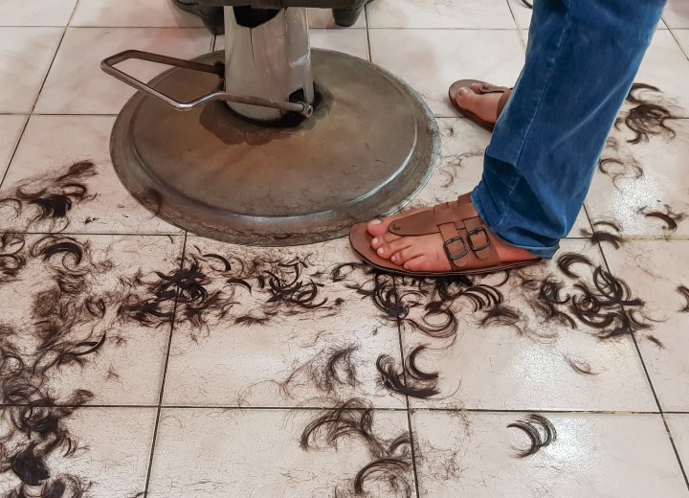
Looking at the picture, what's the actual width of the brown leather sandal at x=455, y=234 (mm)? Close to 106 millimeters.
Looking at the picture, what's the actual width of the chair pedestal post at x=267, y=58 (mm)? Close to 133 millimeters.
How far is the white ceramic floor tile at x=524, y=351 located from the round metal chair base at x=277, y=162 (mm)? Around 487 millimeters, point to point.
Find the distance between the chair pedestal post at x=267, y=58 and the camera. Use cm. Around 143.0 centimeters.
